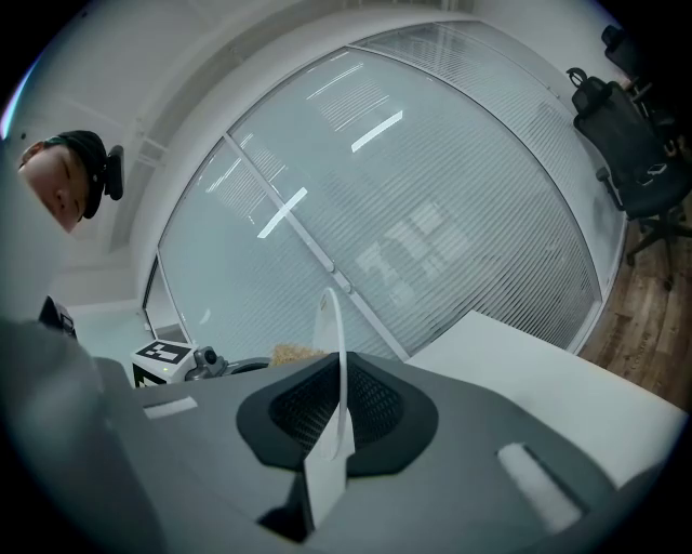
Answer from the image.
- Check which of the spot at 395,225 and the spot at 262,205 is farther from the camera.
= spot at 262,205
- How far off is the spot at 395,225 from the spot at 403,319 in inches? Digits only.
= 13.3
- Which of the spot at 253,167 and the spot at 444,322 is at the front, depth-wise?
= spot at 444,322
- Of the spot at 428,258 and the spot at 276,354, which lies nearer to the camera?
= spot at 276,354
